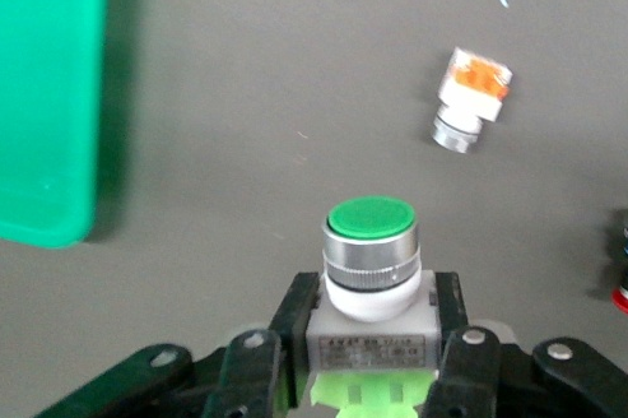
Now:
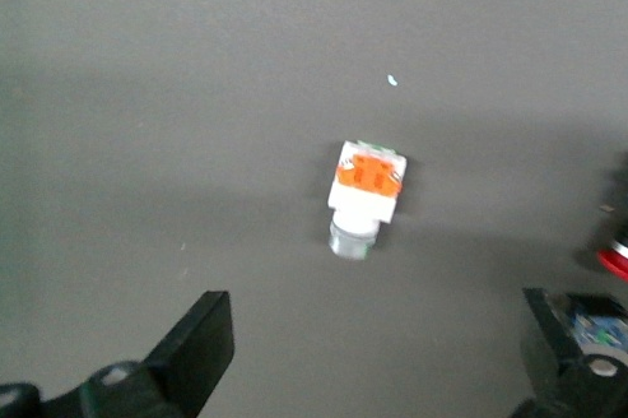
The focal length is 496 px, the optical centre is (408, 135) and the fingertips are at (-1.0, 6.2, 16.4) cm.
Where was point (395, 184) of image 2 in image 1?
[502, 88]
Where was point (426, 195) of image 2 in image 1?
[520, 106]
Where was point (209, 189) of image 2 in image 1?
[332, 86]
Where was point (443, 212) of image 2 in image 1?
[535, 121]
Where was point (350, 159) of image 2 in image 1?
[466, 64]
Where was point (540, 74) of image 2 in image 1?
out of view
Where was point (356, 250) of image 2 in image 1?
[460, 143]
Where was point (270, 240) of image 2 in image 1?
[381, 133]
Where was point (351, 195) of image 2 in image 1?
[464, 93]
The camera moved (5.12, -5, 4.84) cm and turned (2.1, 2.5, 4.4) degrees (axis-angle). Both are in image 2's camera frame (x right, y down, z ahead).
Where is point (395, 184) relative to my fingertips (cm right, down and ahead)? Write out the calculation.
Match in image 1: (502, 88)
Lens distortion: small
With the camera's turn undone = (502, 88) rotated by (-2.1, -2.5, -4.4) degrees = (476, 100)
Disparity in y = 100 − 184 = -84 px
Pixels from centre = 100 − 135 = -35 px
Depth = (focal length × move down − pixels from centre × move ahead) / disparity = (496 × (-5) − (-35) × 4.84) / (-84) = (-2480 − (-169.4)) / (-84) = -2310.6 / (-84) = 27.5 cm
Right of the camera = (x − centre x) × depth / focal length = (395 − 408) × 27.5 / 496 = -0.7 cm
Down from the camera = (y − centre y) × depth / focal length = (184 − 135) × 27.5 / 496 = 2.7 cm
Offset = (right, down, depth) − fingertips = (-0.7, 2.7, 27.5) − (-1.0, 6.2, 16.4) = (0.3, -3.5, 11.1) cm
Would the fingertips close on that exact spot? no
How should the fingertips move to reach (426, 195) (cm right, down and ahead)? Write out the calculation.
Match in image 1: (520, 106)
Lens distortion: small
With the camera's turn undone = (520, 106) rotated by (-2.1, -2.5, -4.4) degrees = (495, 117)
Disparity in y = 117 − 195 = -78 px
Pixels from centre = 117 − 135 = -18 px
Depth = (focal length × move down − pixels from centre × move ahead) / disparity = (496 × (-5) − (-18) × 4.84) / (-78) = (-2480 − (-87.12)) / (-78) = -2392.88 / (-78) = 30.7 cm
Right of the camera = (x − centre x) × depth / focal length = (426 − 408) × 30.7 / 496 = 1.1 cm
Down from the camera = (y − centre y) × depth / focal length = (195 − 135) × 30.7 / 496 = 3.7 cm
Offset = (right, down, depth) − fingertips = (1.1, 3.7, 30.7) − (-1.0, 6.2, 16.4) = (2.1, -2.5, 14.3) cm
Would the fingertips close on that exact spot? no
